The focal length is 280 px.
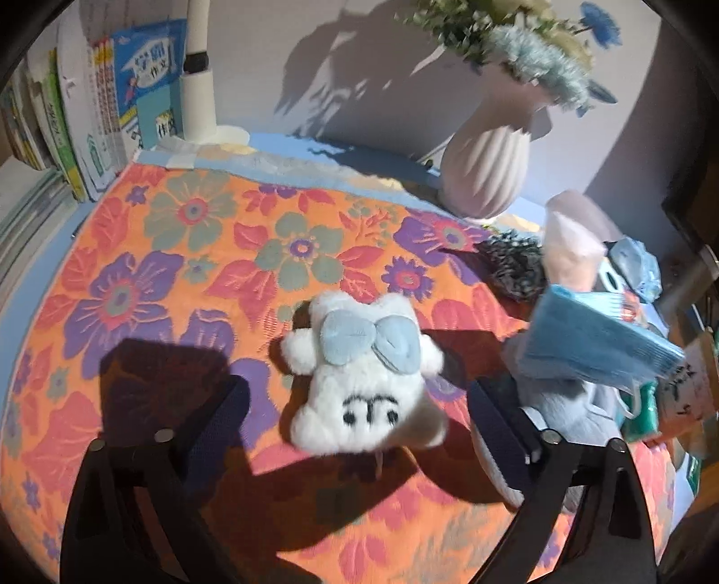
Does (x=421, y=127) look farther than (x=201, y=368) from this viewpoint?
Yes

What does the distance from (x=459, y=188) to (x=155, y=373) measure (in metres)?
0.29

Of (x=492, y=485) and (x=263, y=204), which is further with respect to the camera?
(x=263, y=204)

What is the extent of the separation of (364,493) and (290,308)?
0.12m

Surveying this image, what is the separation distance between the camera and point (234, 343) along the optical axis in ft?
0.49

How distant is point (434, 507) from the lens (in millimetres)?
113

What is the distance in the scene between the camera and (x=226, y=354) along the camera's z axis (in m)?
0.14

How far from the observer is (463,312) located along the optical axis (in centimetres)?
19.4

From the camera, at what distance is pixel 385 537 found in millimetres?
101

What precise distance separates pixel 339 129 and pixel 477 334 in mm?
326

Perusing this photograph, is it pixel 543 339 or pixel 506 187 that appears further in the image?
pixel 506 187

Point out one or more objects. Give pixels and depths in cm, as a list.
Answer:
- floral cloth (180, 270): 17.0 cm
- white ribbed vase (485, 166): 21.4 cm
- white plush toy (366, 373): 11.9 cm

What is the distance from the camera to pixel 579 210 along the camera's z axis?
140mm

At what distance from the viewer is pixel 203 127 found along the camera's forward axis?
0.27 m

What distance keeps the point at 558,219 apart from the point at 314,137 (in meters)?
0.34

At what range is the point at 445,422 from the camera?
12.0cm

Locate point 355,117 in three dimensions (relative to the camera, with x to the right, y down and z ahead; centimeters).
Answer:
(-0.2, -25.1, 32.0)

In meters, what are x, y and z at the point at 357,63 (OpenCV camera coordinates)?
(0.000, -0.300, 0.255)
